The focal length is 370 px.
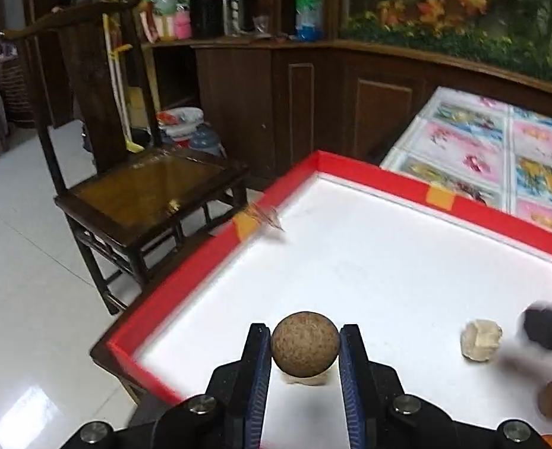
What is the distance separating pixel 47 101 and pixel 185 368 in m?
3.65

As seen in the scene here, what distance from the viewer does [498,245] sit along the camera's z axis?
0.29 m

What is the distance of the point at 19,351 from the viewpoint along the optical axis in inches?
42.07

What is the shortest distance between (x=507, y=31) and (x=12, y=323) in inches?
89.77

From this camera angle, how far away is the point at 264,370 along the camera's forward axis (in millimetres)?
101

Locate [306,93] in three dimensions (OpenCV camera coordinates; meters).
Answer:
(0.128, -0.573, 1.523)

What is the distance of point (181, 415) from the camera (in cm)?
7.3

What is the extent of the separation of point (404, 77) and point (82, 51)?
115.8 centimetres

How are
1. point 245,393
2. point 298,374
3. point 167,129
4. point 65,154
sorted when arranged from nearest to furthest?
point 245,393
point 298,374
point 167,129
point 65,154

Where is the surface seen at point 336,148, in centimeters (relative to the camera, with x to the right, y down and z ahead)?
(28.1, -35.9, 168.3)

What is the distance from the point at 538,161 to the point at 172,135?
159.2 centimetres

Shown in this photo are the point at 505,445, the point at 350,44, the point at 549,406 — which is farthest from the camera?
the point at 350,44

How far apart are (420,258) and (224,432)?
23.8 cm

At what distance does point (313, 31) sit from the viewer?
4.531ft

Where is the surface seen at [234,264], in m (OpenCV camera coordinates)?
(-0.031, 0.029, 0.267)

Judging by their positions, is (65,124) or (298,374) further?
(65,124)

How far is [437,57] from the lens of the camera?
118.9 centimetres

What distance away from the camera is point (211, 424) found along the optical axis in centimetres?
7.3

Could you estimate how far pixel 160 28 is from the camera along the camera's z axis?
5.446ft

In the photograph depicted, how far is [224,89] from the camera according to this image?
5.287ft

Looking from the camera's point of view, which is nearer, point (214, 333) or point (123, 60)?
point (214, 333)

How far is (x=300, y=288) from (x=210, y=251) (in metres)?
0.07
